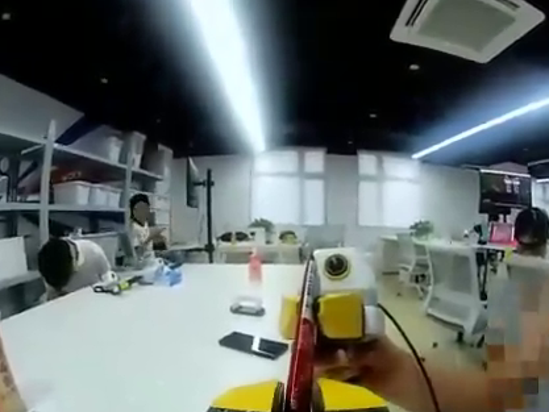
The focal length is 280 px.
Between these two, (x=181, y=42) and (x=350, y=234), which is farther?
(x=350, y=234)

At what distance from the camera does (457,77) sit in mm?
2231

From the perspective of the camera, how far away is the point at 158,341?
0.62 metres

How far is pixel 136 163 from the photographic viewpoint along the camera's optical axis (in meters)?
3.42

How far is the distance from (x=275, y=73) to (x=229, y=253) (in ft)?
7.13

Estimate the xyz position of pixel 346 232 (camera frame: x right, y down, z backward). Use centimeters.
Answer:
(131.7, 46.7, -494.8)

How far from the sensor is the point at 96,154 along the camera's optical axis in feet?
9.22

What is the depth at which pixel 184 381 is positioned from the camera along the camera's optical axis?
1.445 ft

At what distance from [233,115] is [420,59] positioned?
2709mm

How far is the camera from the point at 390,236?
466.4 cm

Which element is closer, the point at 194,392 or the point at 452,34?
the point at 194,392

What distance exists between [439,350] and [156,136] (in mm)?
4865

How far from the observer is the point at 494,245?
2063 mm

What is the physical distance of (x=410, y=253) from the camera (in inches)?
146.42

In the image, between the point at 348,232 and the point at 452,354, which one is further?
the point at 348,232

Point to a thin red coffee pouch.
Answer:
(299, 395)

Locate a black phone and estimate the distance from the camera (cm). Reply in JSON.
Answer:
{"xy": [252, 345], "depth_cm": 61.4}

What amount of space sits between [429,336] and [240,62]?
3.18 meters

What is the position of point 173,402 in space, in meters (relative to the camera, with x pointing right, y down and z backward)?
(-0.188, 0.324, -0.368)

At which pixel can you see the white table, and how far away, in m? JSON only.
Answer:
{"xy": [119, 369], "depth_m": 0.453}
